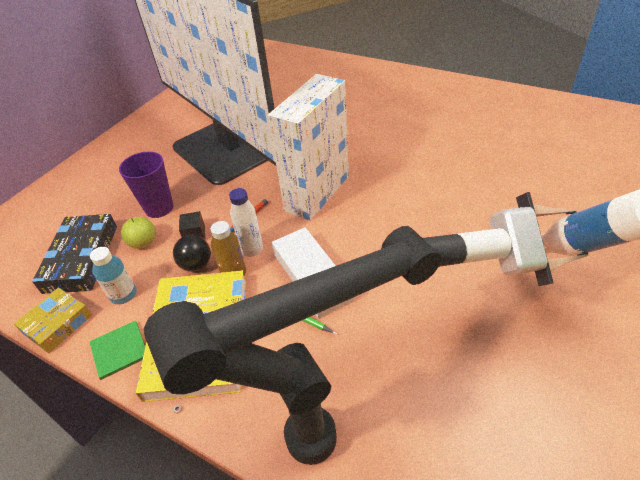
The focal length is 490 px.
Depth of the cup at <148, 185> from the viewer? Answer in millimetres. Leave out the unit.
934
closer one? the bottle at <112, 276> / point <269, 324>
point <269, 324>
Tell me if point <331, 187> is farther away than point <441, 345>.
Yep.
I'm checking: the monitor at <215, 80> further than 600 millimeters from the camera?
Yep.
